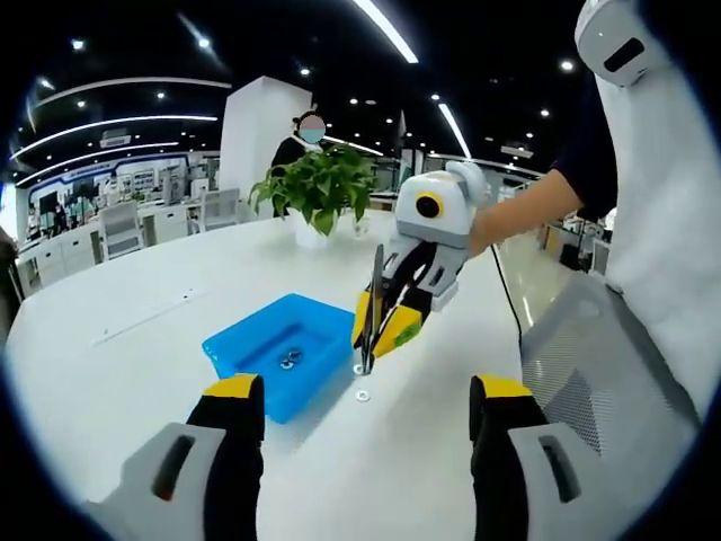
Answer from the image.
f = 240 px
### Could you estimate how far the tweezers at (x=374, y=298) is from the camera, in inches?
7.8 inches

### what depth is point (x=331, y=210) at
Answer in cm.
65.8 centimetres

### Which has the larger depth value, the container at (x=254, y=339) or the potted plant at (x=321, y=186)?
the potted plant

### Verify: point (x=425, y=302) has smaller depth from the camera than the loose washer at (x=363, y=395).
yep

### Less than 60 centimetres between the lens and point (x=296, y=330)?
yep

